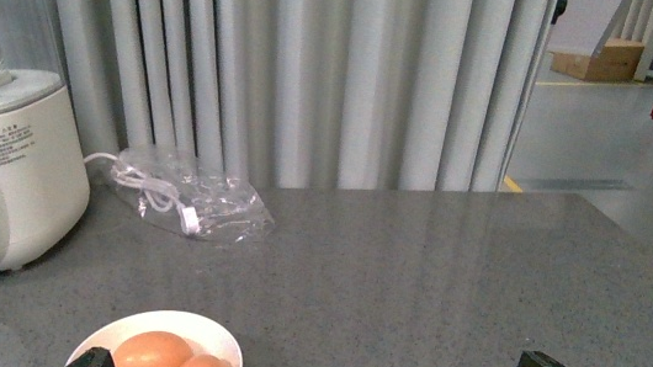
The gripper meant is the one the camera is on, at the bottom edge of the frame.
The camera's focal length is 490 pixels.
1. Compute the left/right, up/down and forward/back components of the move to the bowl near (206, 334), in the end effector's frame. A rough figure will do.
0.05 m left / 0.17 m down / 0.22 m forward
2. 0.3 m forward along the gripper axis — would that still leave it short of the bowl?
nope
